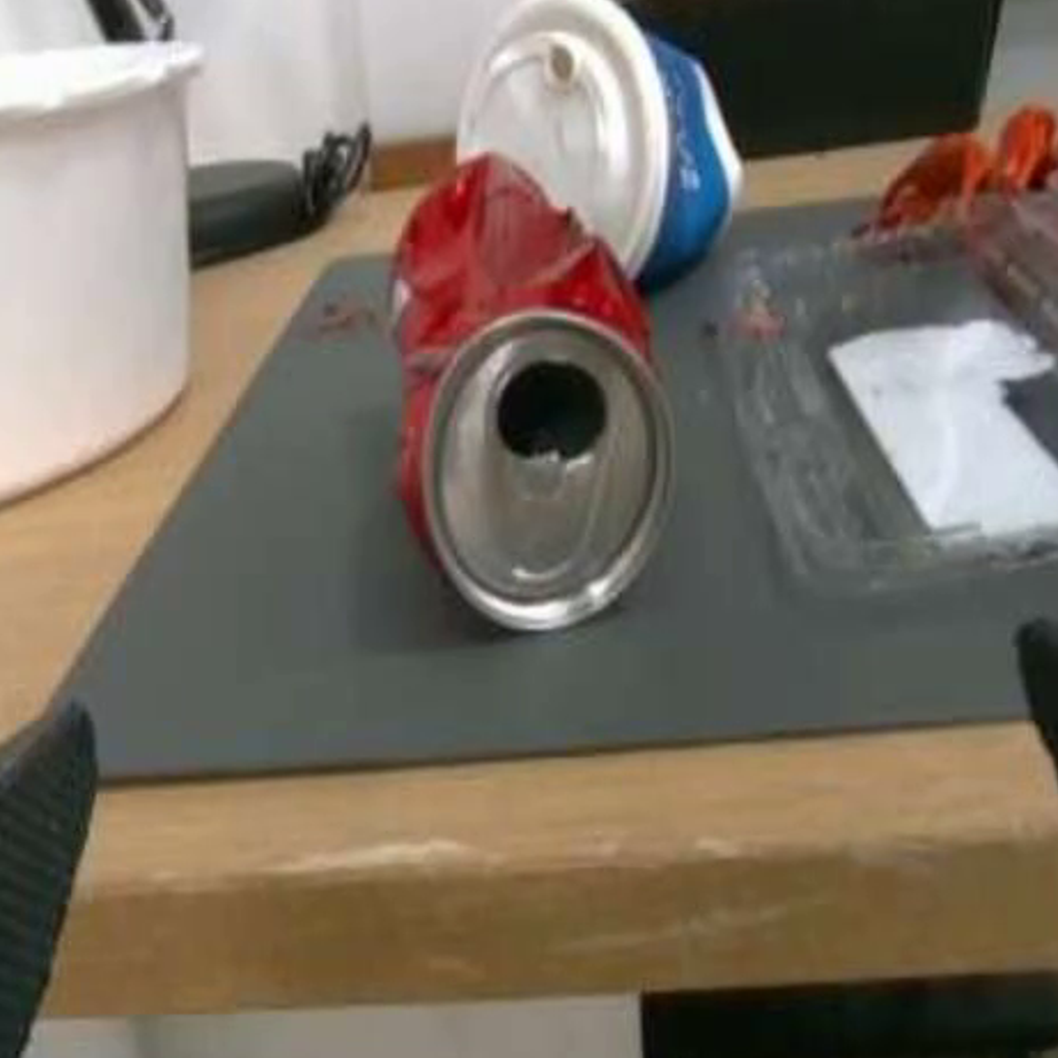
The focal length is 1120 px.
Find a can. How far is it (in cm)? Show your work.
Pixel: (538, 416)
Opposite edges: (527, 176), (539, 630)
Apparent span = sqrt((539 - 527)^2 + (630 - 176)^2) = 454 px
Actual span: about 10.6 cm
Depth = focal length * actual span / apparent span = 1120 * 10.6 / 454 = 26.1 cm
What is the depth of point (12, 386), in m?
0.346
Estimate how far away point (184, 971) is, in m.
0.212
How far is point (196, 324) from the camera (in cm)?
52.3
